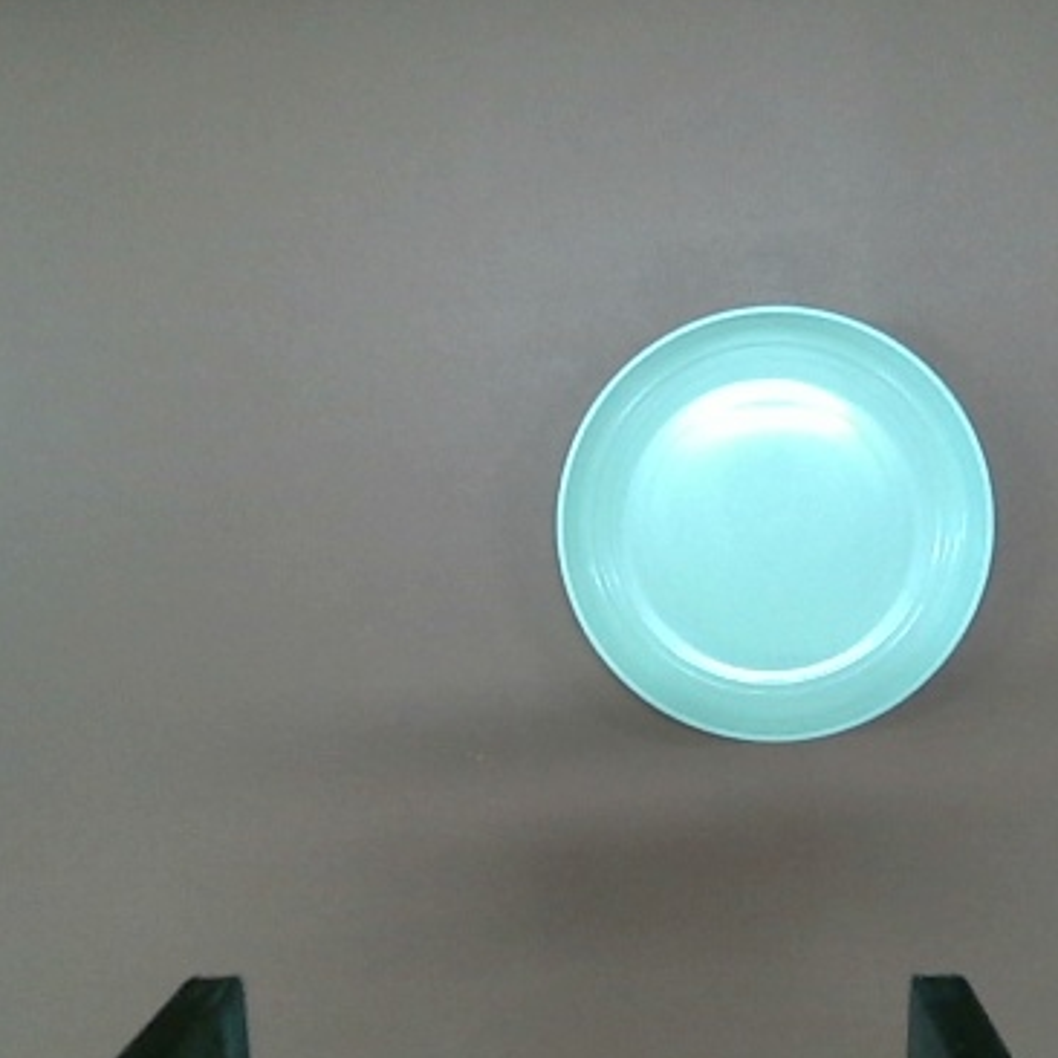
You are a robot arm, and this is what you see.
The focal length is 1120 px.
**Measure the width of the pale mint-green round plate from the image. Use a full sentence.**
The span of the pale mint-green round plate from edge to edge is 7.8 inches.

**What's the camera's distance to the pale mint-green round plate? Use a full sentence.**
Relative to the camera, the pale mint-green round plate sits at a depth of 20.7 inches.

